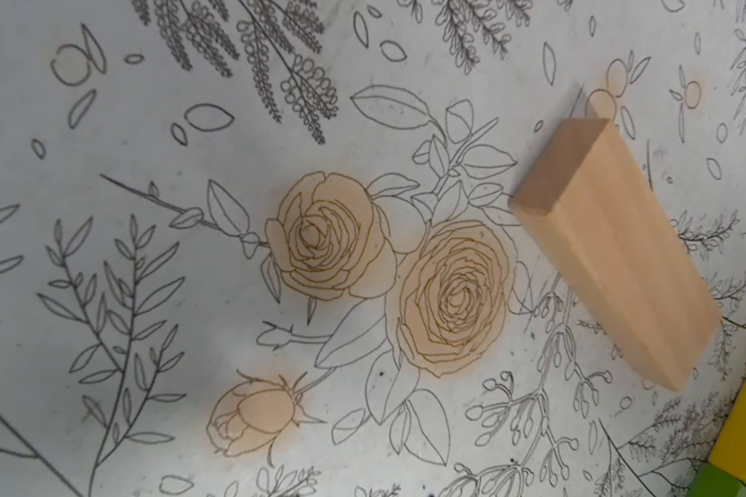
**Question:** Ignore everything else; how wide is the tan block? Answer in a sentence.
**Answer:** It's about 34 millimetres across.

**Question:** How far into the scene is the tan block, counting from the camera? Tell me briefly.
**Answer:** Estimated at 145 millimetres.

